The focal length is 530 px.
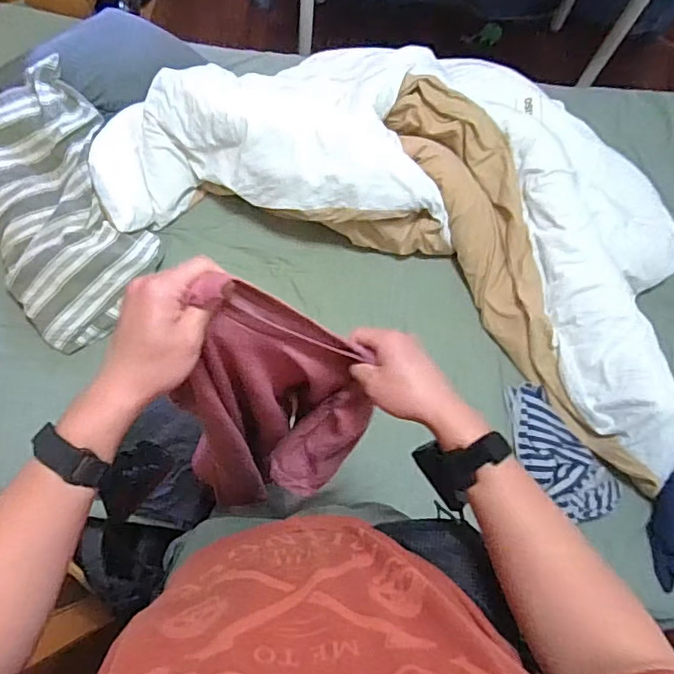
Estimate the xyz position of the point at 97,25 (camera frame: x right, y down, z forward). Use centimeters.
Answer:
(-61.9, -80.4, 134.5)

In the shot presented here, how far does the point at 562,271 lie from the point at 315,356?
2.688ft

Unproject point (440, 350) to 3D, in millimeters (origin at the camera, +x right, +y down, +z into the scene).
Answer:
(242, 33, 1298)

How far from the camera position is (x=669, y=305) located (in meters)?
1.327

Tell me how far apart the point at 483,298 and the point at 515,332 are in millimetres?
113

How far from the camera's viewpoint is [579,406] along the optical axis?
3.892 ft

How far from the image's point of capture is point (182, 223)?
1348mm

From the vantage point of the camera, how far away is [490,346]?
1266mm

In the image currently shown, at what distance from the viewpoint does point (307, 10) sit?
5.854ft

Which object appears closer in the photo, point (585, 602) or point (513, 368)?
point (585, 602)

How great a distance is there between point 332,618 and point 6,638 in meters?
0.232

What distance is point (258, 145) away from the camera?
45.39 inches

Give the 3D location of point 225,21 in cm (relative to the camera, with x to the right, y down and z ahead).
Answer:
(-48.0, -133.6, 226.4)

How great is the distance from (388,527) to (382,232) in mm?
799

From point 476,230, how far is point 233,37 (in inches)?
59.56

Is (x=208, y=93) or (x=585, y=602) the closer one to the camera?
(x=585, y=602)

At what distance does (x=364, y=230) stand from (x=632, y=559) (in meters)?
0.882

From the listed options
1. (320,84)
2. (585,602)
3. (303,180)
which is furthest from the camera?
(320,84)

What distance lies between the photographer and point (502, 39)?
2405 millimetres

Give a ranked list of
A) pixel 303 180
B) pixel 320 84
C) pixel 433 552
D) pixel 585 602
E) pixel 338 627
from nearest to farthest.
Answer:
pixel 338 627
pixel 585 602
pixel 433 552
pixel 303 180
pixel 320 84

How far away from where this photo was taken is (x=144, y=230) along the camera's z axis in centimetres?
123.7

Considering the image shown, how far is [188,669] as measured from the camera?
27.3 centimetres
